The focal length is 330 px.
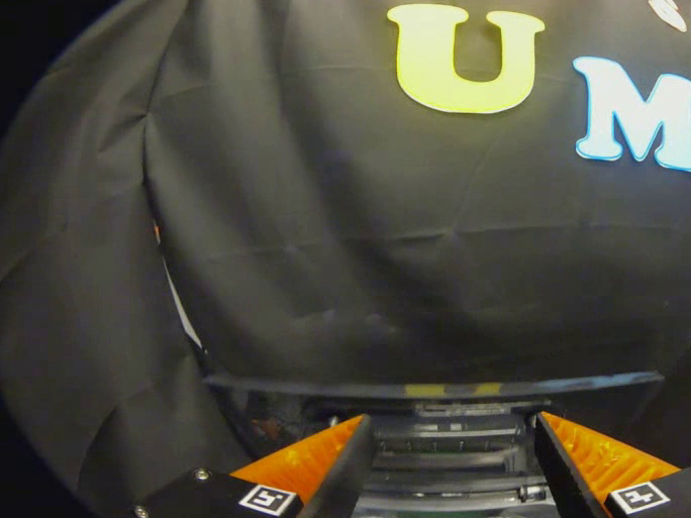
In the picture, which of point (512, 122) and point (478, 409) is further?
point (512, 122)

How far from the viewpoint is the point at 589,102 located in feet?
1.677

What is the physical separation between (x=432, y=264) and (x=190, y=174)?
0.550 meters

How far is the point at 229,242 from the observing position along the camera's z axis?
2.139ft

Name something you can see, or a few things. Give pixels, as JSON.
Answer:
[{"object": "washing machine", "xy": [453, 504]}]

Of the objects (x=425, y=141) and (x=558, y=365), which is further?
(x=558, y=365)

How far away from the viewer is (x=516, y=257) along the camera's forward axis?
0.665m

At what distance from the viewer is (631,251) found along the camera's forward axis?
59.3 centimetres

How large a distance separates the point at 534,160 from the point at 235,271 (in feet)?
2.231

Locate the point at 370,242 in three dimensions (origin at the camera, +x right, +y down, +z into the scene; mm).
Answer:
(50, -38, 691)

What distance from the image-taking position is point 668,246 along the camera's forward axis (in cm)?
55.5

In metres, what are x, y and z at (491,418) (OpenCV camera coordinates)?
(0.094, 0.129, 0.189)

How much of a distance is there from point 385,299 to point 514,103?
568 mm

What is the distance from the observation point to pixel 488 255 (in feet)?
2.211

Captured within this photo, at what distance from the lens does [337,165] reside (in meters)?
0.634

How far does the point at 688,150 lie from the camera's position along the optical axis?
0.450 metres

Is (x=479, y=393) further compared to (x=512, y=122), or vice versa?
(x=512, y=122)

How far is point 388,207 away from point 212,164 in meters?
0.373
